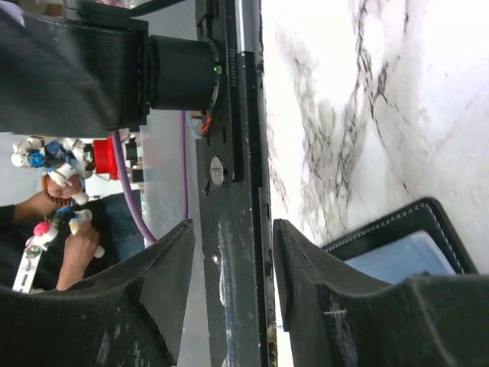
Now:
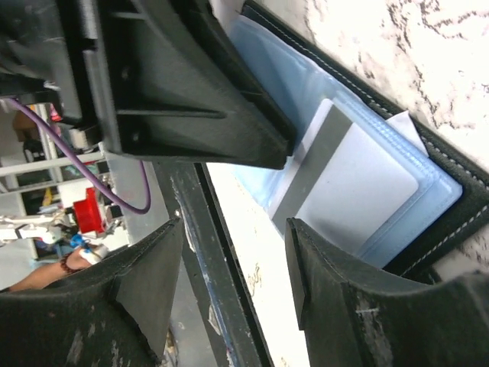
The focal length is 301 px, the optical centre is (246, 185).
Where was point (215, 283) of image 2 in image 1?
[238, 347]
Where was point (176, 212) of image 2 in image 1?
[214, 257]
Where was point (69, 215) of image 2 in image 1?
[88, 152]
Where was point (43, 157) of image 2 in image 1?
hidden
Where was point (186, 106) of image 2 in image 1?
out of view
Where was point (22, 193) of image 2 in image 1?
hidden
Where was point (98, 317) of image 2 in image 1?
on the gripper
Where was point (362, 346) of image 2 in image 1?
on the gripper
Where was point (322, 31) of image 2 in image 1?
out of view
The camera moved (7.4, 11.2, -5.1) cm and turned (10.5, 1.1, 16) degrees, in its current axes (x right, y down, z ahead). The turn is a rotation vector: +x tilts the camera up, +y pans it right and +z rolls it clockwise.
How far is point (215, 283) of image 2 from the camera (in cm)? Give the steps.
In image 1: (238, 347)
Lens distortion: small
With the camera's turn undone = (238, 347) rotated by (-10.5, -1.1, -16) degrees = (290, 422)
Shift in y = 422 - 283 = 139 px
Pixels from centre = 422 - 185 = 237 px
Depth = (focal length · move down - pixels from centre · move ahead) / shift = (301 · 11.2 - 237 · (-5.1)) / 139 = (3371.2 - (-1208.7)) / 139 = 4579.9 / 139 = 32.9 cm
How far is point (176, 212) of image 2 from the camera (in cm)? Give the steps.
In image 1: (214, 257)
Lens distortion: small
With the camera's turn undone = (214, 257) rotated by (-10.5, -1.1, -16) degrees = (236, 326)
Shift in y = 326 - 212 = 114 px
Pixels from centre = 326 - 185 = 141 px
Depth = (focal length · move down - pixels from centre · move ahead) / shift = (301 · 11.2 - 141 · (-5.1)) / 114 = (3371.2 - (-719.1)) / 114 = 4090.3 / 114 = 35.9 cm
